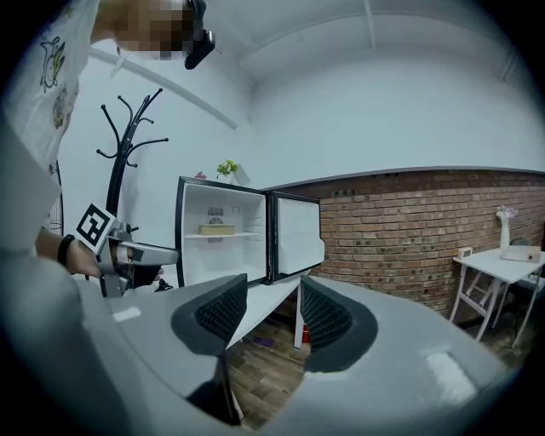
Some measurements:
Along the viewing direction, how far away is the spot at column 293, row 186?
119.4 centimeters
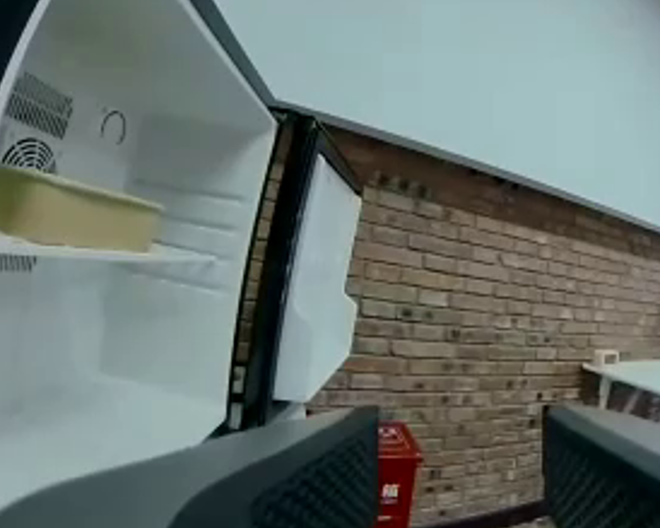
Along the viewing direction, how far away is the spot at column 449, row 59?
98.7 centimeters
